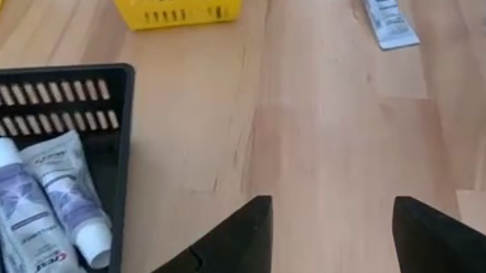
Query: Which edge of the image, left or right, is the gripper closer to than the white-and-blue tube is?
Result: left
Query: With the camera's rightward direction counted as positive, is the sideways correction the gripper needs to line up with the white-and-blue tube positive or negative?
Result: positive
